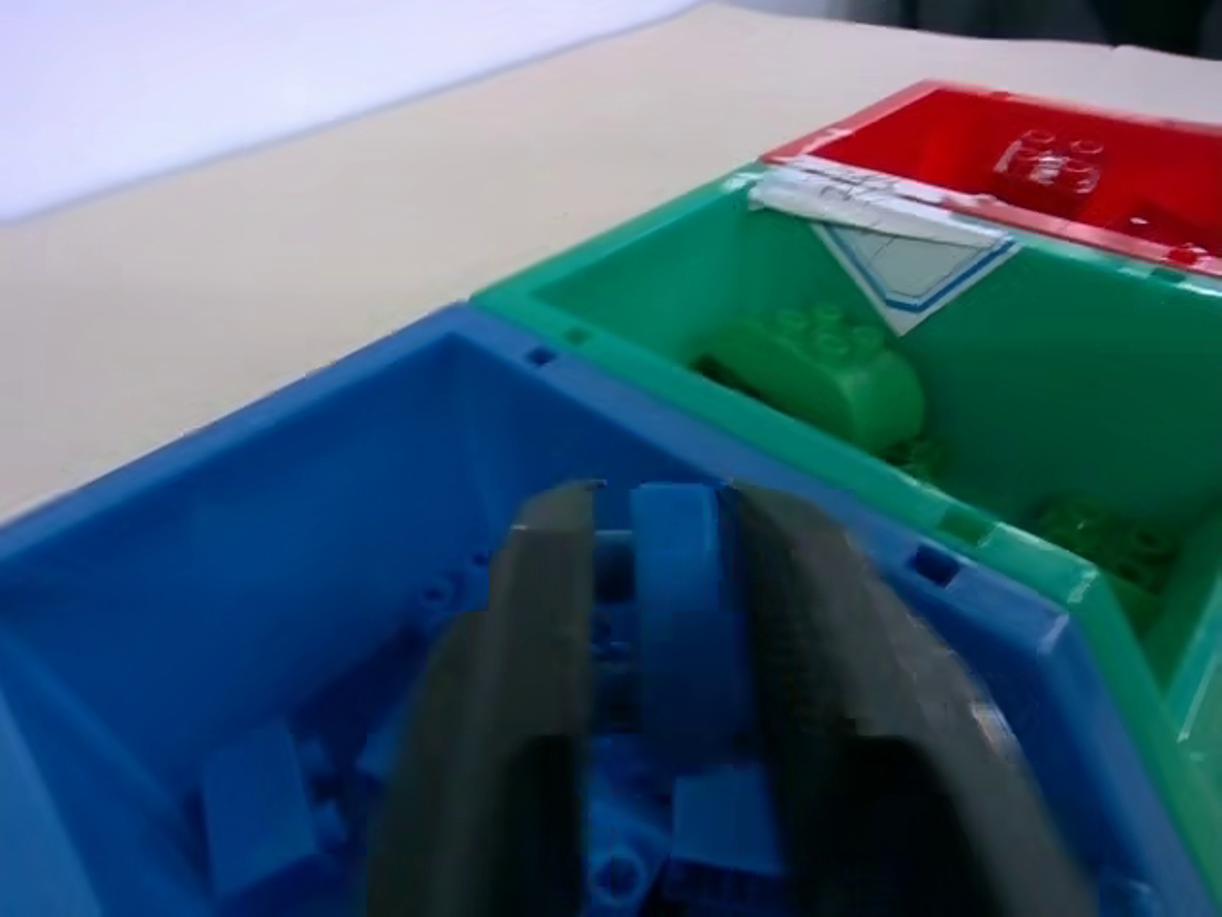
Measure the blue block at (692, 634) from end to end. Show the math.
True span ≈ 3.1 cm
Edges: (685, 484), (699, 763)
Apparent span = √((699 - 685)² + (763 - 484)²) = 279 px
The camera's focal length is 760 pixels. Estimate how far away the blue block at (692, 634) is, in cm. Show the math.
Depth = focal length × true span / apparent span = 760 × 3.1 / 279 = 8.4 cm
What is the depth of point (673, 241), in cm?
23.2
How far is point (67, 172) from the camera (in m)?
0.450
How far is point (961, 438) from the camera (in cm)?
23.9
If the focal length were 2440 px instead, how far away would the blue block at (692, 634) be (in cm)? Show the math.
Depth = focal length × true span / apparent span = 2440 × 3.1 / 279 = 27.1 cm
